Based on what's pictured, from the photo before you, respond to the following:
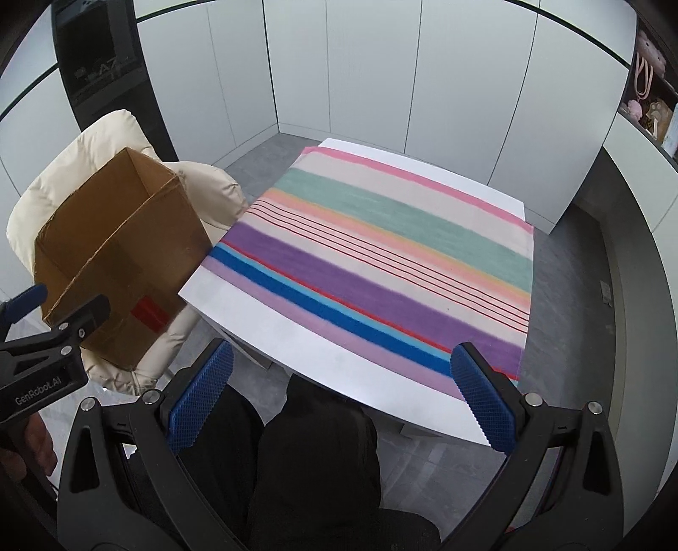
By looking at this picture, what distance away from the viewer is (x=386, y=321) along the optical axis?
0.358m

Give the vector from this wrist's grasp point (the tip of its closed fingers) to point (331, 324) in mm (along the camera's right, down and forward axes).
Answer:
(-14, 44, 229)

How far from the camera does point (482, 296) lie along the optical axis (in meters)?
0.378

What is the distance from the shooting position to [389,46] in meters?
0.847

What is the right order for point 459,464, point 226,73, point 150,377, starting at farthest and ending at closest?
point 226,73 > point 459,464 > point 150,377

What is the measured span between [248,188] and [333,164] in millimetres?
845

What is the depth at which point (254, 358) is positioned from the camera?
63.8cm

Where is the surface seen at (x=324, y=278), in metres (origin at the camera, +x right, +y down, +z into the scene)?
(-0.024, 0.019, 0.401)

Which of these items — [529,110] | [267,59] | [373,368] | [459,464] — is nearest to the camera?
[373,368]

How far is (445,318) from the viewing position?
35.8cm

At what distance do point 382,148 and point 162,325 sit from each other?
1.330 m

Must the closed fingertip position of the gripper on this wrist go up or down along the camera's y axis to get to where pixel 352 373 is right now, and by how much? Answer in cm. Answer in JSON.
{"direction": "down", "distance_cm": 10.2}

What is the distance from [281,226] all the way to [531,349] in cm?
95.4

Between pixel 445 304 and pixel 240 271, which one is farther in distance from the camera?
pixel 240 271

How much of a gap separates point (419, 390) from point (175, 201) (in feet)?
1.401

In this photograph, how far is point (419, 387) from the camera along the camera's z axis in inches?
11.96

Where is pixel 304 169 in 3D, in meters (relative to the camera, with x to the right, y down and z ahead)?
(-0.083, -0.222, 0.566)

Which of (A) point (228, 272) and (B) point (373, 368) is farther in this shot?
(A) point (228, 272)

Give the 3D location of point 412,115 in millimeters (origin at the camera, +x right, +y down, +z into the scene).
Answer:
(350, -731, 1080)

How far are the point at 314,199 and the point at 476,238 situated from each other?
0.324 meters

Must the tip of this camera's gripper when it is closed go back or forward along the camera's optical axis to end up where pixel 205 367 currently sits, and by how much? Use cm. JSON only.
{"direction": "back", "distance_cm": 4.6}

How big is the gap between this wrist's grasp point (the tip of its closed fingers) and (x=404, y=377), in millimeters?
229

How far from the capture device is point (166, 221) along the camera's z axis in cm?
31.6

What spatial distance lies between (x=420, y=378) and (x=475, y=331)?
0.114 m

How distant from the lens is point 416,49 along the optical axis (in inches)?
31.54

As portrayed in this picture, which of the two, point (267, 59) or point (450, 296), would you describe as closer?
point (450, 296)

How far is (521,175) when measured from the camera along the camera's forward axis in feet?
3.171
